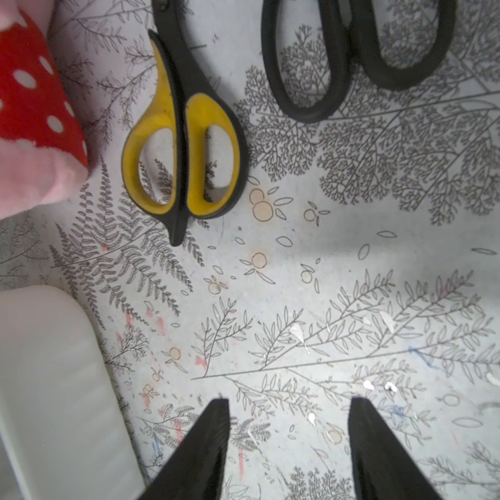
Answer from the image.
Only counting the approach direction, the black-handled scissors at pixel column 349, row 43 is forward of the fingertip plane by 7 cm.
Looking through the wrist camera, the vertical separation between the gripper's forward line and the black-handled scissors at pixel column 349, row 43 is 11 cm up.
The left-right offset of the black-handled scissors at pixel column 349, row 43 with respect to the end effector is 2 cm right.
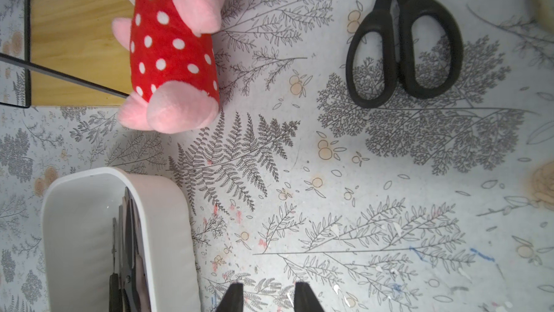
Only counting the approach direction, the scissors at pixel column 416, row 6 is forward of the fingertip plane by 12 cm.
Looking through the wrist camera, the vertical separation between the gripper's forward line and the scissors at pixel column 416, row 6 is 12 cm up.
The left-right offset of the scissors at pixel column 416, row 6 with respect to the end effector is 10 cm right.
